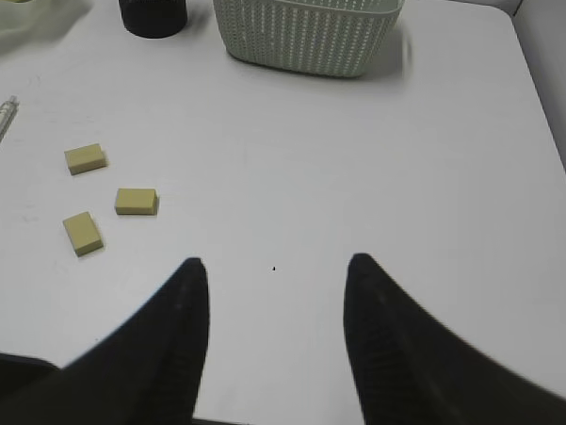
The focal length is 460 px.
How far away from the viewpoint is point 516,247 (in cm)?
39.7

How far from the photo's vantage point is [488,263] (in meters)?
0.39

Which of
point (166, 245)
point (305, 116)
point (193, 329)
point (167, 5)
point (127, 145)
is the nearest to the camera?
point (193, 329)

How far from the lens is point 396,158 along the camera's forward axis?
1.470 ft

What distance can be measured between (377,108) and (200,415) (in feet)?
1.11

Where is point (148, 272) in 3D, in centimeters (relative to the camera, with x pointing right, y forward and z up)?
(-10.4, 36.1, -4.6)

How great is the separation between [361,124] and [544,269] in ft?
0.69

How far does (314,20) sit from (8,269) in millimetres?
344

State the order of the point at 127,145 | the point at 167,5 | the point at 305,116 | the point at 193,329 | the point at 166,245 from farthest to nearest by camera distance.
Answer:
the point at 167,5 → the point at 305,116 → the point at 127,145 → the point at 166,245 → the point at 193,329

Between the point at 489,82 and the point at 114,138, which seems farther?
the point at 489,82

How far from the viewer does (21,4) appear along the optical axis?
488 mm

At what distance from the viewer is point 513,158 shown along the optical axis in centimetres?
45.8

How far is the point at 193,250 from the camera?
0.37 m

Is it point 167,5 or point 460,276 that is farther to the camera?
point 167,5

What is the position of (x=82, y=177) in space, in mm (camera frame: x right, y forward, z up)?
(-176, 409, 31)

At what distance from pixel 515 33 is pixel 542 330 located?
400 millimetres

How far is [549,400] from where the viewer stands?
64 mm

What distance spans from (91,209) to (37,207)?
4.4 centimetres

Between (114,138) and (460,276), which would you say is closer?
(460,276)

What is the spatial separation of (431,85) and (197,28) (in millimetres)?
282

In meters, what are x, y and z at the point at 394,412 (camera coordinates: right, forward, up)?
(0.020, 0.084, -0.035)

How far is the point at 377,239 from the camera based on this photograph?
39.2cm

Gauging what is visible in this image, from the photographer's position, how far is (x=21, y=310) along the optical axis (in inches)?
13.27
